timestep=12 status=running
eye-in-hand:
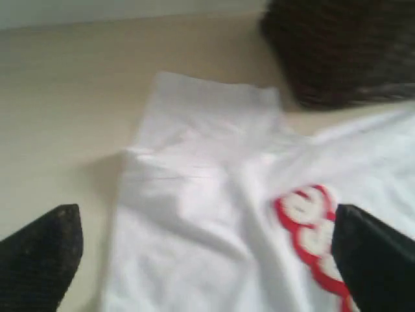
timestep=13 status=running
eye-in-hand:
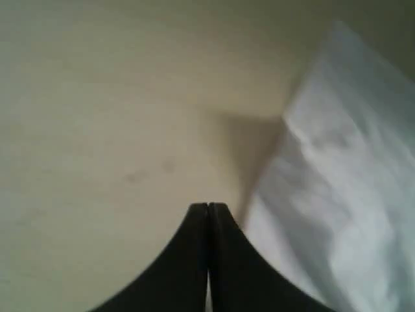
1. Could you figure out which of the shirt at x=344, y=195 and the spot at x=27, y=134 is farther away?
the shirt at x=344, y=195
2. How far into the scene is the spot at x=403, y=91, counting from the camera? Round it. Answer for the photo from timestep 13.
~33 centimetres
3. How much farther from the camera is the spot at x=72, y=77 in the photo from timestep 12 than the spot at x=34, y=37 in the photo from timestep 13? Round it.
20 centimetres
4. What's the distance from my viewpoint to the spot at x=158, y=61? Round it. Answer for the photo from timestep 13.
~27 centimetres
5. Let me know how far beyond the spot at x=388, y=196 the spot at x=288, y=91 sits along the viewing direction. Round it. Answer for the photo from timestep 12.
~12 centimetres
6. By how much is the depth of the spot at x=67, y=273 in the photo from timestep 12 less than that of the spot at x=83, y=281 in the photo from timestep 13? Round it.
9 centimetres
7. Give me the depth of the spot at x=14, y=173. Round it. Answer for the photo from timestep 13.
~21 centimetres
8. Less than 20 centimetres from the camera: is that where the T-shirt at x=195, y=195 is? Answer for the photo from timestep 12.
no
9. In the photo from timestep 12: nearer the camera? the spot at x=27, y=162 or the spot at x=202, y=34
the spot at x=27, y=162
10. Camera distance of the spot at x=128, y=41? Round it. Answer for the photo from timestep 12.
~51 centimetres
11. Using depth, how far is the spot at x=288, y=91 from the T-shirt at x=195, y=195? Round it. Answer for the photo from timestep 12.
~23 centimetres
